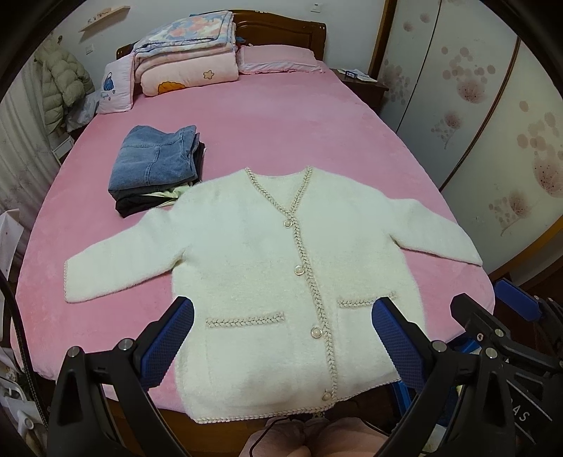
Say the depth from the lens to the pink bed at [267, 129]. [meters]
0.763 m.
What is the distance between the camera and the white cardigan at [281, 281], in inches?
17.8 in.
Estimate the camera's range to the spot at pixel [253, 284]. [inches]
17.4 in.
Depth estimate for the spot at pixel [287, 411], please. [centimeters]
32.7 cm.
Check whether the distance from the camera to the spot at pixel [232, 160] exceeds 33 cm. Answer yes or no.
Yes.
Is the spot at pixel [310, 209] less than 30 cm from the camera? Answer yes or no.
No.
